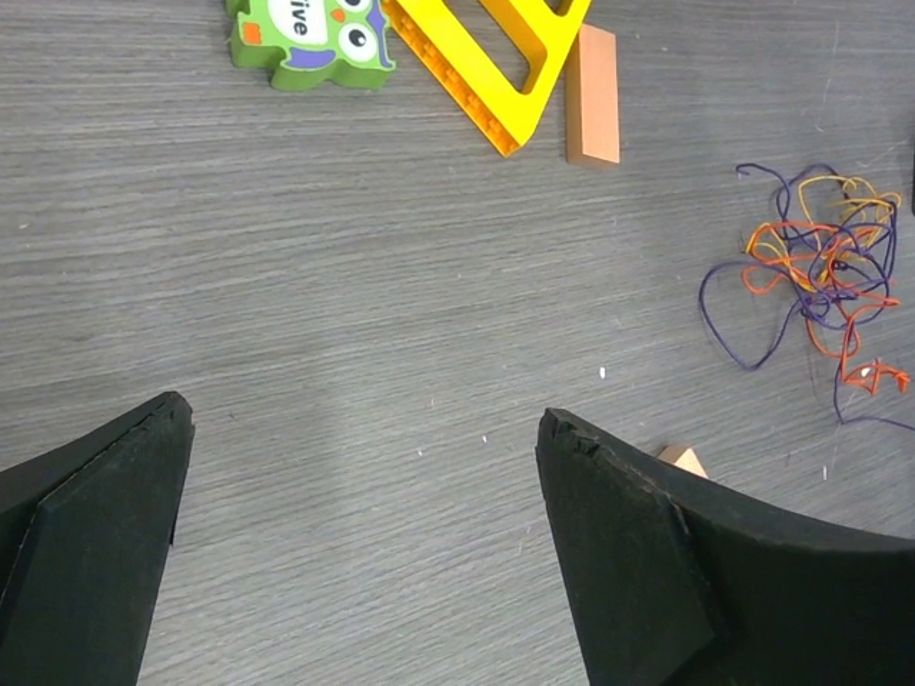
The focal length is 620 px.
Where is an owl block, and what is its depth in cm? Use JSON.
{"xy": [310, 39], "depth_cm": 26.0}
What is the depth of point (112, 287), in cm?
23.6
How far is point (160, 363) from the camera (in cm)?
24.0
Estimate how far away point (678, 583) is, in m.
0.081
